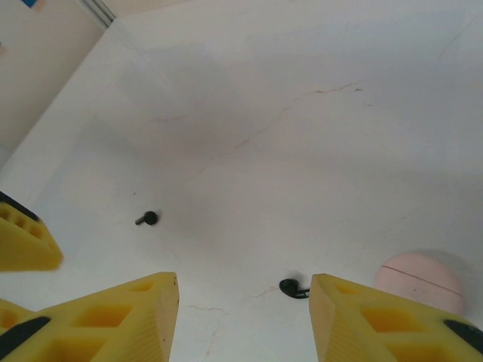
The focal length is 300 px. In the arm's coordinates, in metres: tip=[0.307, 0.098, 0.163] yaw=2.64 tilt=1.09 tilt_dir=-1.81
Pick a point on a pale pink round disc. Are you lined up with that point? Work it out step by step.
Pale pink round disc: pixel (421, 283)
Going straight down, the gripper lands at: (338, 330)
Offset right in the image: about 0.058 m
Offset up in the image: about 0.023 m
Image right, in the arm's axes = (cos(yaw), sin(yaw)) = (cos(2.64), sin(2.64)) = (-0.877, 0.481)
Image up, in the arm's axes = (-sin(yaw), cos(yaw)) = (-0.481, -0.877)
Move = offset right * image right + offset up * image up = 0.058 * (-0.877, 0.481) + 0.023 * (-0.481, -0.877) = (-0.062, 0.008) m
New position = tip + move = (0.307, 0.098) + (-0.062, 0.008) = (0.245, 0.106) m
Length of the move = sqrt((-0.062)^2 + 0.008^2) = 0.063 m
Lined up (within 0.02 m)? 0.063 >= 0.02, so no
